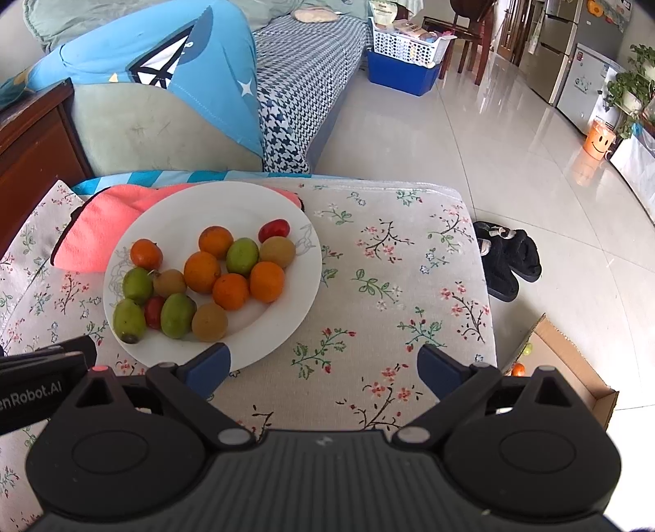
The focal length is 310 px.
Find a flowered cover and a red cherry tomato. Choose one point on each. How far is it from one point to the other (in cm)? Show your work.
Flowered cover: at (403, 281), depth ≈ 27.1 cm
Red cherry tomato: at (278, 228), depth ≈ 26.1 cm
Gap in the image plane ≈ 12.1 cm
Depth gap = 27.1 − 26.1 = 1.0 cm
Total distance = √(gap in the image plane² + depth gap²) = √(12.1² + 1.0²) = 12.1 cm
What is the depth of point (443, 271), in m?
0.280
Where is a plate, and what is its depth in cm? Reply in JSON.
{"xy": [242, 207], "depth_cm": 29.6}
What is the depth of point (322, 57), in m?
0.705
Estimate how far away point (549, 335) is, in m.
0.546
